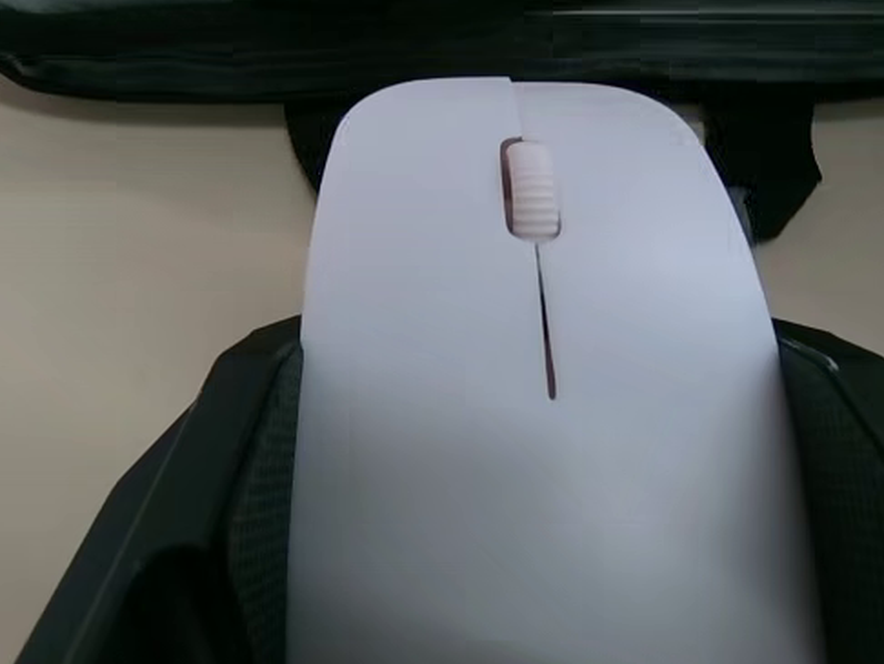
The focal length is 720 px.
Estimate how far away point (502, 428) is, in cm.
7.2
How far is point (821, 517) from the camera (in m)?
0.071
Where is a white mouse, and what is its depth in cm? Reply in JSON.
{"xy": [548, 497], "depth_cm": 7.0}
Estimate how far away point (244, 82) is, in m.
0.204
